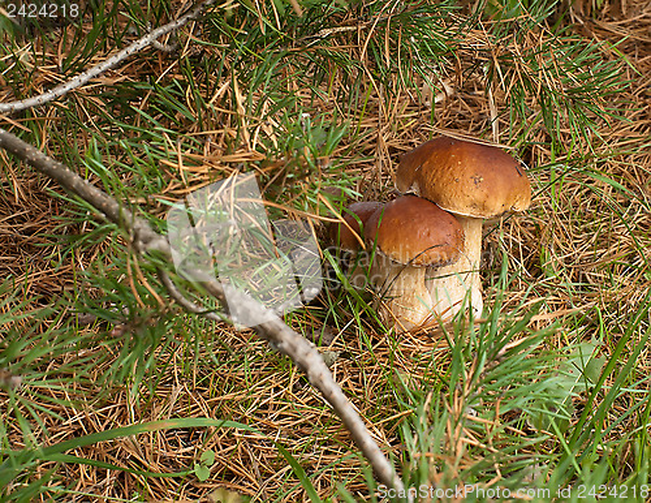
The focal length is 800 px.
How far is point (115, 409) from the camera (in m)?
0.466
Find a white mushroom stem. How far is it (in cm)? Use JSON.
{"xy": [458, 275], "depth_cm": 55.3}
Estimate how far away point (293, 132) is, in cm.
36.7
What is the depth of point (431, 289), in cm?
55.6
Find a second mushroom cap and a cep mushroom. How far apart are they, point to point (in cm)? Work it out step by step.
Second mushroom cap: at (415, 232), depth ≈ 50.7 cm
Cep mushroom: at (465, 198), depth ≈ 51.6 cm
Offset across the image ≈ 4.0 cm
Depth offset = 51.6 − 50.7 = 0.9 cm
Distance = √(offset across the image² + depth offset²) = √(4.0² + 0.9²) = 4.1 cm
